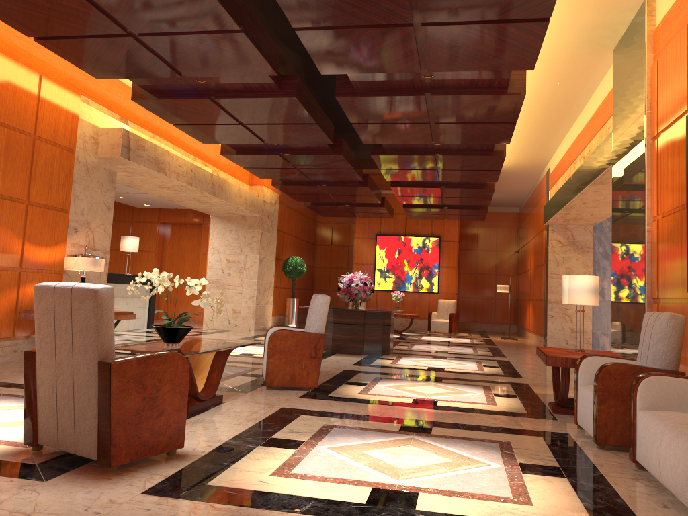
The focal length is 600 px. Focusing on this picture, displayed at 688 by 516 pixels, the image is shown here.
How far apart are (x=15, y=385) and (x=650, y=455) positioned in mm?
5111

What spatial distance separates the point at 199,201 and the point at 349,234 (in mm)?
9253

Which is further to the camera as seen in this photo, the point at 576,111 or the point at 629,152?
the point at 576,111

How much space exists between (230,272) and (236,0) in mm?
9825

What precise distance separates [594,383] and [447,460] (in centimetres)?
129

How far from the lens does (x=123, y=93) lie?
901 centimetres

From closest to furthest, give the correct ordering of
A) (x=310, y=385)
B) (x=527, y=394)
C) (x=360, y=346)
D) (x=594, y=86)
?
(x=310, y=385) → (x=527, y=394) → (x=594, y=86) → (x=360, y=346)

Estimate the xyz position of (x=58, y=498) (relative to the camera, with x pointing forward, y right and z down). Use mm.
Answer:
(2669, -1278, 1186)

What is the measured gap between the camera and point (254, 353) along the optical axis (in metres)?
9.21

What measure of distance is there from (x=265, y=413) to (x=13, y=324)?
391 centimetres

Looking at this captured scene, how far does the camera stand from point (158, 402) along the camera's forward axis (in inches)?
129

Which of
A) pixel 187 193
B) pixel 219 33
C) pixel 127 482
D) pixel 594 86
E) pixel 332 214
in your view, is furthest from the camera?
pixel 332 214

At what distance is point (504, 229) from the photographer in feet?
65.6

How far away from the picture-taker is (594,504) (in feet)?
9.73

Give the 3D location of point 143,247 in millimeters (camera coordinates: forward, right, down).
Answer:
(16328, -5501, 368)

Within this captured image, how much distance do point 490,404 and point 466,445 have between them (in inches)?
70.6

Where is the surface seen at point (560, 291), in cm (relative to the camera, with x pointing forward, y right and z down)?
(1291, 470, 124)

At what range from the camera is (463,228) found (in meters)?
20.2

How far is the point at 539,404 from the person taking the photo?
5.81 m

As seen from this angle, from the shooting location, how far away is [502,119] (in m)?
7.54

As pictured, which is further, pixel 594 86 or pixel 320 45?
pixel 594 86

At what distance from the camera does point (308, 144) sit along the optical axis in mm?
9708

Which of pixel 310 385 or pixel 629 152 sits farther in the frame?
pixel 629 152
